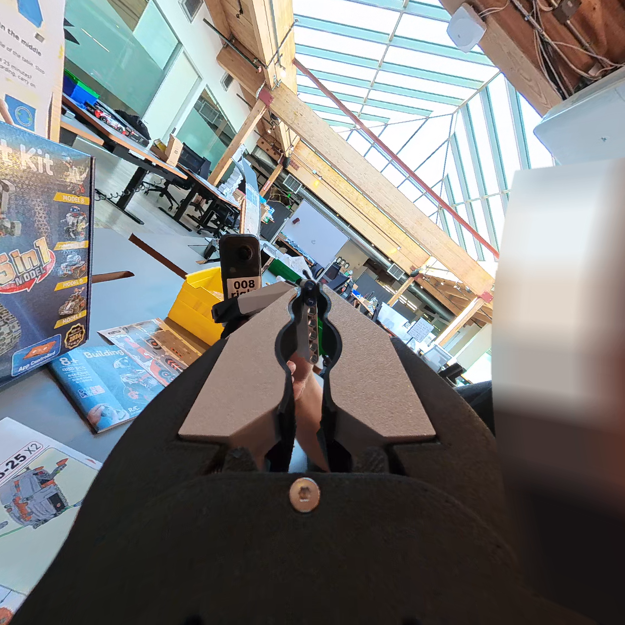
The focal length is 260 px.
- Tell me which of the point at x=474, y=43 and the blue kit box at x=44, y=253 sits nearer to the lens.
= blue kit box at x=44, y=253
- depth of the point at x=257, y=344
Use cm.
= 9.3
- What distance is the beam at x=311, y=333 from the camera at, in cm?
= 16.9
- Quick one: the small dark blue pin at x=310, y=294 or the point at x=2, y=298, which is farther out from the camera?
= point at x=2, y=298
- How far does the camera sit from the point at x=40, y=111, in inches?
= 11.4
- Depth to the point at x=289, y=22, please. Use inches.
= 186.4
